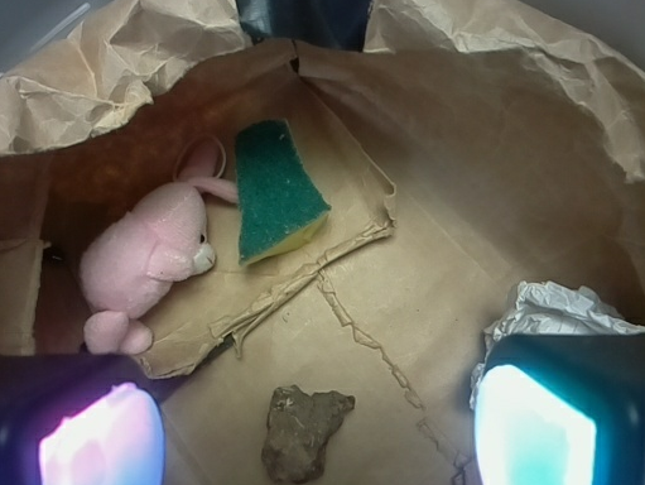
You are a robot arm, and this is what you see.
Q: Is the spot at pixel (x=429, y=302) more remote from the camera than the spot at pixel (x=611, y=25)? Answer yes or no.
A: yes
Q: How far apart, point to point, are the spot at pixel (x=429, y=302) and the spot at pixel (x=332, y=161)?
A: 80 mm
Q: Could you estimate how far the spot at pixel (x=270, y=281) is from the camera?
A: 190 mm
